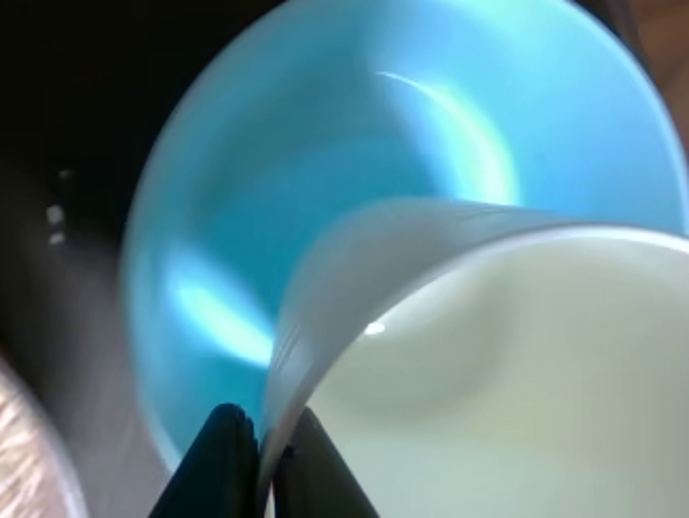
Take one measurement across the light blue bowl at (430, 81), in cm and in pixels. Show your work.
Actual span ~ 11.3 cm
Edges: (123, 278), (630, 55)
Apparent span = sqrt((630 - 123)**2 + (278 - 55)**2) = 554 px
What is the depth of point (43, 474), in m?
0.150
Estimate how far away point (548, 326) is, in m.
0.128
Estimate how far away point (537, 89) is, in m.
0.156
